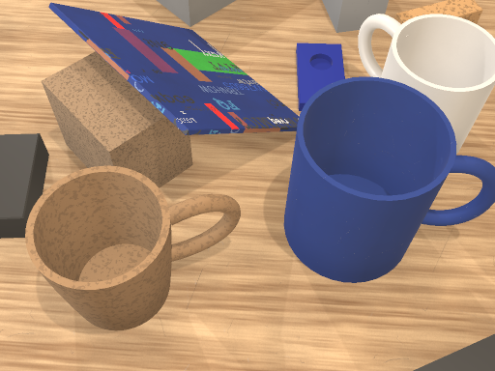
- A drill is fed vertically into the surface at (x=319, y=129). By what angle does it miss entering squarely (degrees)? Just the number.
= 90
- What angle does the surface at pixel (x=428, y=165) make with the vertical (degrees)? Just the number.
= 0
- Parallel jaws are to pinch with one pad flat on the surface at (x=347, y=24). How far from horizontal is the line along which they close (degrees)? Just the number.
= 0
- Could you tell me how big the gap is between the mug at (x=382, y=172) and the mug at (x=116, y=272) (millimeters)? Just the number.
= 31
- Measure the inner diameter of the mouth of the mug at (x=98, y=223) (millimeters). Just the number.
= 64
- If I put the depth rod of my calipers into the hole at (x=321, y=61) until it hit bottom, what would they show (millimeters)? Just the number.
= 5
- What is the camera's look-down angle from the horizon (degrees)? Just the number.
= 56
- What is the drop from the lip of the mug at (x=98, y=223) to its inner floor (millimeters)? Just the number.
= 71
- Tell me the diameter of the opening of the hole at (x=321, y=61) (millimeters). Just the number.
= 18
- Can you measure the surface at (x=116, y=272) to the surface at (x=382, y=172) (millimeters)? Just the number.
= 184
